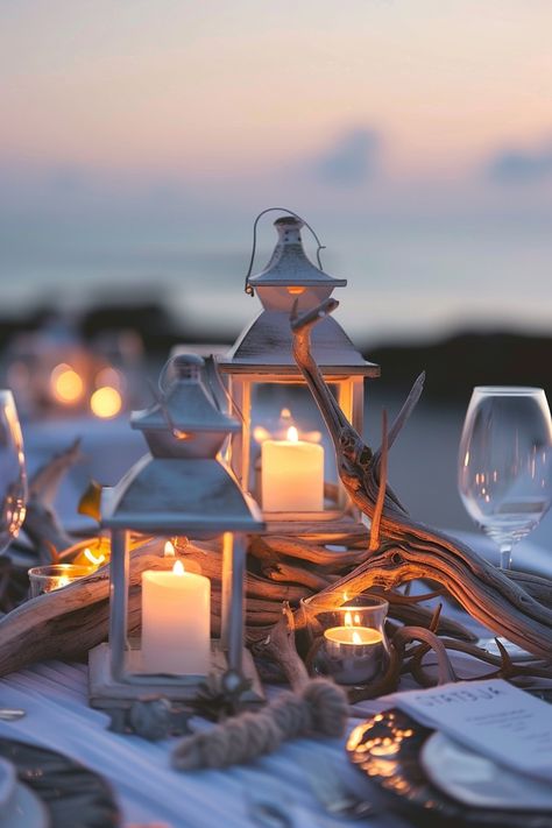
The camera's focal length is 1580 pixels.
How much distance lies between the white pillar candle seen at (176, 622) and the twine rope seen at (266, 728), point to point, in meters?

0.129 meters

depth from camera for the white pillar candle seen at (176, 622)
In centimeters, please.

113.0 centimeters

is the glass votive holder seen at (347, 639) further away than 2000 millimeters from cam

no

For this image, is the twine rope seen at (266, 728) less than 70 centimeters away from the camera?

no

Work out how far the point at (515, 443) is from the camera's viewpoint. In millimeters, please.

1296 millimeters

